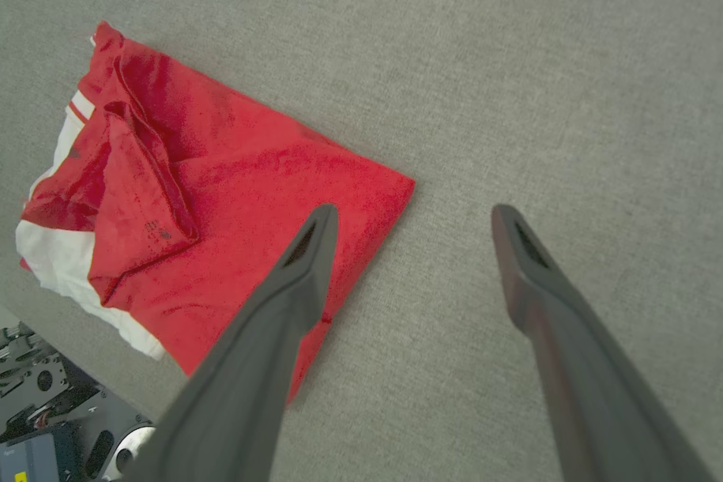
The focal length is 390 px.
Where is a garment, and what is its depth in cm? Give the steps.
Pixel: (219, 205)
Endpoints: (134, 347), (258, 103)
Apparent size = √((258 − 134)² + (347 − 103)²) = 274 px
Real size ≈ 16.5 cm
Depth = focal length × real size ÷ apparent size = 390 × 16.5 ÷ 274 = 23.5 cm
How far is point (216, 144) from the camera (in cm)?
23.3
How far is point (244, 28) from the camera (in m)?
0.264
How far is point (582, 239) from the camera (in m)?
0.203
